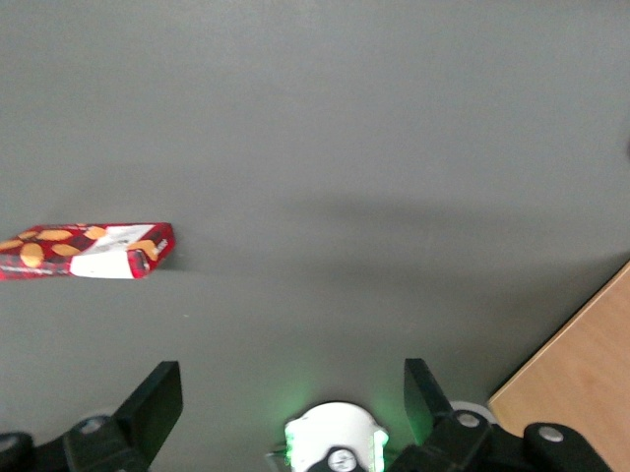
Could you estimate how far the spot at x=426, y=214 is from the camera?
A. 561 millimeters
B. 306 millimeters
A
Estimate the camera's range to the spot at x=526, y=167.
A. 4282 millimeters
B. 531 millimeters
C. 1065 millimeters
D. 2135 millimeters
B
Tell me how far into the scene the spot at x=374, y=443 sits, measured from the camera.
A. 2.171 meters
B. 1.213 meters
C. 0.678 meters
C
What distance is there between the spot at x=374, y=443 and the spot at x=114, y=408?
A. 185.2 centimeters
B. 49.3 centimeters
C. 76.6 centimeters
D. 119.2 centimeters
B
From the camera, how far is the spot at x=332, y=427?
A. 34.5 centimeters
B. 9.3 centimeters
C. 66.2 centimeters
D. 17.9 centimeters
C
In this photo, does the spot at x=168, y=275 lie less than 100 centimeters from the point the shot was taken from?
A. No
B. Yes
B
